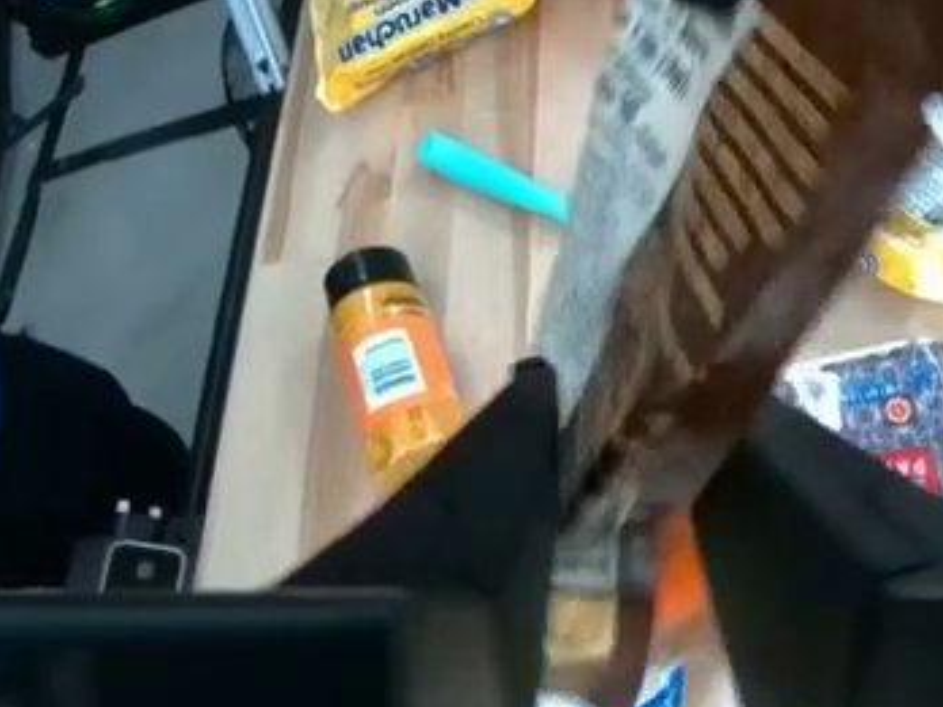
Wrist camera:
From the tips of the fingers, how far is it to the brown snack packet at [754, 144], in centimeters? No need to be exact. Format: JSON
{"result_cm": 4}

